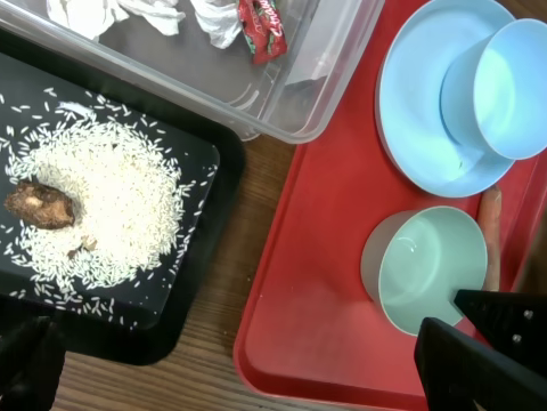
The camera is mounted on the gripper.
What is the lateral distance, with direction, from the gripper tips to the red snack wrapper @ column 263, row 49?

Right: 0.7 inches.

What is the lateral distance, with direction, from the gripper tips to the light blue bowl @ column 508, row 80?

Right: 10.5 inches.

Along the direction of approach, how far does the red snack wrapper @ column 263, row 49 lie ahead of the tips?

8.7 inches.

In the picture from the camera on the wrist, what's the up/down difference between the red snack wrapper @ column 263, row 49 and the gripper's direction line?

Up: 2.2 inches.

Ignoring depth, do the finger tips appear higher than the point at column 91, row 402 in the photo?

Yes.

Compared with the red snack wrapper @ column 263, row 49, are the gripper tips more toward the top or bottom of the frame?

Bottom.

